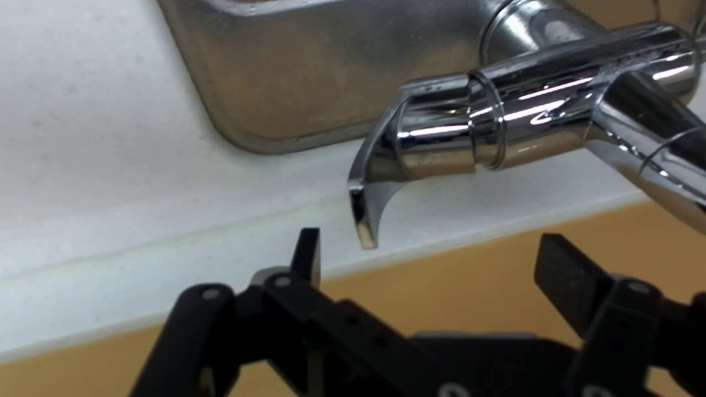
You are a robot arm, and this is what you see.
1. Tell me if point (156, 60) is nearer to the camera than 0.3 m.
yes
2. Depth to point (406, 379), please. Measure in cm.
7.2 cm
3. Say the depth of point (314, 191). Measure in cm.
28.1 cm
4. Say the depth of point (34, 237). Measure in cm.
24.8 cm
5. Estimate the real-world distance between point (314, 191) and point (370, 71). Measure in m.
0.092 m
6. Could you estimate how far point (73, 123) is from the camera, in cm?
20.0 cm
